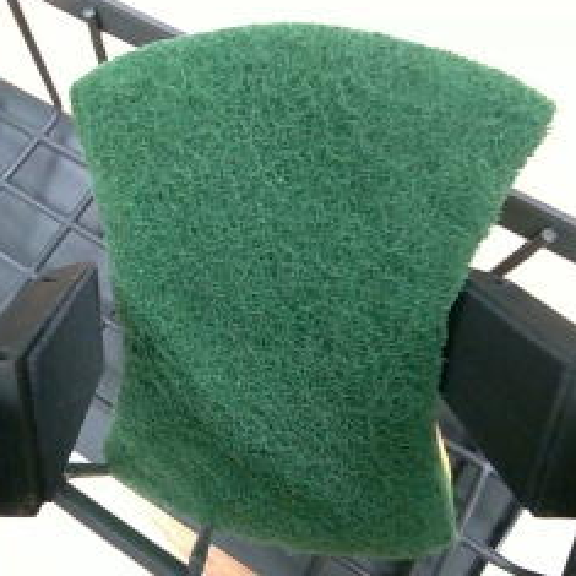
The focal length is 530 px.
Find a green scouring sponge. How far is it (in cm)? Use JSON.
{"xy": [307, 150], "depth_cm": 7.6}
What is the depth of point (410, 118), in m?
0.071
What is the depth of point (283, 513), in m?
0.092
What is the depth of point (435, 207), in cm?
7.4
